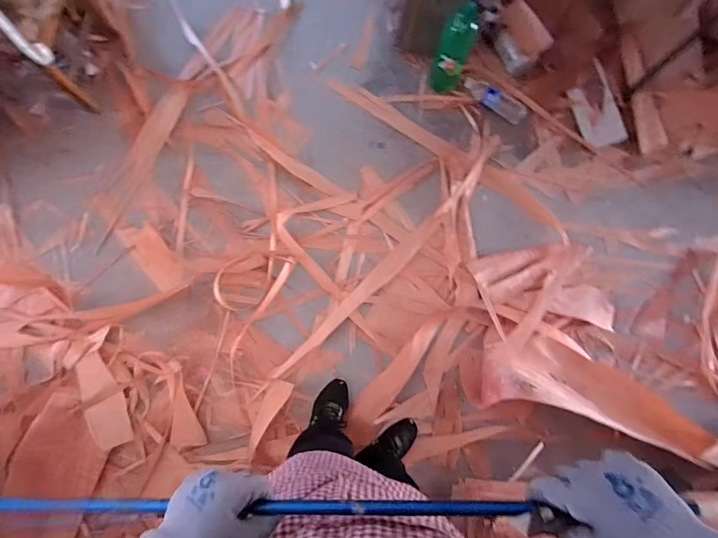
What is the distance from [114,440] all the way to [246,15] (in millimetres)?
1452

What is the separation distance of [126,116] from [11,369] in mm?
859

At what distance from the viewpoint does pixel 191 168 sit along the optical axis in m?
1.224

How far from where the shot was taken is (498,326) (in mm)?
1126

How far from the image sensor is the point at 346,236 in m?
1.221

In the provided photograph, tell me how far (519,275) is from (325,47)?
1027mm

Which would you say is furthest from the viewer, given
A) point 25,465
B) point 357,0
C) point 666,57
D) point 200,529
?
point 357,0

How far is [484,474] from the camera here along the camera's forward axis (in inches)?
46.17

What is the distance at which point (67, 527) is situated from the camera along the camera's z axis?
3.344 ft

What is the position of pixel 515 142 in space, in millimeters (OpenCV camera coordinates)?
(523, -421, 1271)

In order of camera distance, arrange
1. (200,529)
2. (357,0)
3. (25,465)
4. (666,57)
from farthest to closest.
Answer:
(357,0) > (666,57) > (25,465) > (200,529)

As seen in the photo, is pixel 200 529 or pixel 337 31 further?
pixel 337 31

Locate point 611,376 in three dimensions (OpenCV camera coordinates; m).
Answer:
(0.804, 0.345, 1.208)

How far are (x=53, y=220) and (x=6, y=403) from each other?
56.7cm

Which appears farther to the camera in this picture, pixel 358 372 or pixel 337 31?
pixel 337 31

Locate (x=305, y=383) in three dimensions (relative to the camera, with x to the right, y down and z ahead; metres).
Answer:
(-0.167, 0.357, 1.161)

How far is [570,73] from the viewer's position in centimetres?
133.0

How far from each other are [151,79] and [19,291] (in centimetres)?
80.0

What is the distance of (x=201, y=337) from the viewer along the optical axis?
115.1 centimetres

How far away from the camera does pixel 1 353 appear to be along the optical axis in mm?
1110

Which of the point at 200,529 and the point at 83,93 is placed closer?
the point at 200,529

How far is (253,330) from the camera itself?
1.163 meters

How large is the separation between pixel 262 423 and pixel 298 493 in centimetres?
61.2
